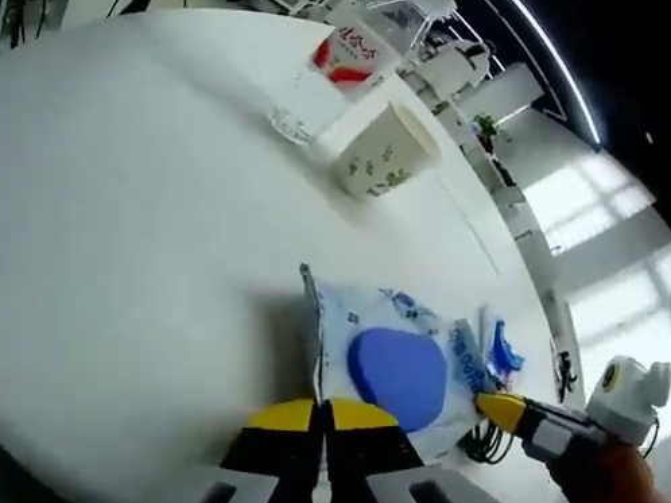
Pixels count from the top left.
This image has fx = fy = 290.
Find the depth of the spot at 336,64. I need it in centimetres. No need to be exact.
17 centimetres

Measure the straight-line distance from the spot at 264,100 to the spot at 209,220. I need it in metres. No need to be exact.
0.15 metres

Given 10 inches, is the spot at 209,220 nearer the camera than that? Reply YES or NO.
YES

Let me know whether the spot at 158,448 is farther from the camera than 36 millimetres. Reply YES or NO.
YES

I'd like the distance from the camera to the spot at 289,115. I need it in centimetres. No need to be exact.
21 centimetres

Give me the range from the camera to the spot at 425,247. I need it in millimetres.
321 millimetres

